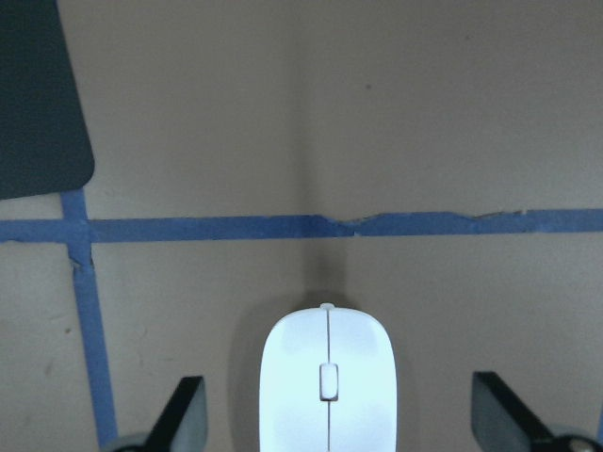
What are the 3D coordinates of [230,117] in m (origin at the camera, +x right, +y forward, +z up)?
(-0.029, 0.171, 0.042)

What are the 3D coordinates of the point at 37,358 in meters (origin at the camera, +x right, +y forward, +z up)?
(-0.120, 0.197, -0.060)

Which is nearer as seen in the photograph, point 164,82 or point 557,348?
point 164,82

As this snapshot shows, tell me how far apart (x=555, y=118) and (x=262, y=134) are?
0.379 feet

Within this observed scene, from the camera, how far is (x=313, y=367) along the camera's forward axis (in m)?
0.175

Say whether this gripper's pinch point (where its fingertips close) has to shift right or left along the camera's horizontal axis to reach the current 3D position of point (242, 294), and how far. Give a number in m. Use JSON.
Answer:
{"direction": "left", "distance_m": 0.038}

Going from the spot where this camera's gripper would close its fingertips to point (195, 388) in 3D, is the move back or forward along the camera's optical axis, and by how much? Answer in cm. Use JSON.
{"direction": "back", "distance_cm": 2.5}

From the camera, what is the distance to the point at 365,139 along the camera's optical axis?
6.83 inches

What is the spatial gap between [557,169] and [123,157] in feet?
0.572

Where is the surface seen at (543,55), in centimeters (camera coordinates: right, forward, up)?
(9.1, 16.6, 6.5)

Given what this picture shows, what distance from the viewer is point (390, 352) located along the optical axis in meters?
0.177

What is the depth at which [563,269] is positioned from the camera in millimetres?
188

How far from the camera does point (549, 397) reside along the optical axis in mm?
204

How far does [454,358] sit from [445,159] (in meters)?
0.090

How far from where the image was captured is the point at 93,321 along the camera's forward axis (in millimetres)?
192

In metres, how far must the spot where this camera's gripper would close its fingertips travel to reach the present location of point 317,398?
0.020

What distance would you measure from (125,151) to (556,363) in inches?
8.24

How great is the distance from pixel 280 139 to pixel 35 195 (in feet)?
0.335

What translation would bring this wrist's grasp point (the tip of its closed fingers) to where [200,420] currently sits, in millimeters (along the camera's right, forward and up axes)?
(-44, -22, -4)

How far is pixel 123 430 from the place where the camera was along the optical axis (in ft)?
0.677

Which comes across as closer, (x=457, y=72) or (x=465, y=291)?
(x=457, y=72)

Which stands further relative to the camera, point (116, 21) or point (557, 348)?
point (557, 348)

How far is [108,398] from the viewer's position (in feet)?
0.662

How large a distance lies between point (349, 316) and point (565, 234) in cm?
9.8

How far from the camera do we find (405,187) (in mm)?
178
